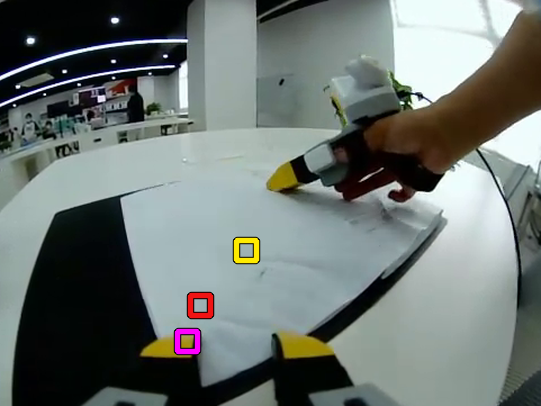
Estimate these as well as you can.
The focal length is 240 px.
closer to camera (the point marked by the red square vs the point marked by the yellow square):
point marked by the red square
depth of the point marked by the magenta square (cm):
8.9
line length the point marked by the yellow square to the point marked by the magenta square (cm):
10.5
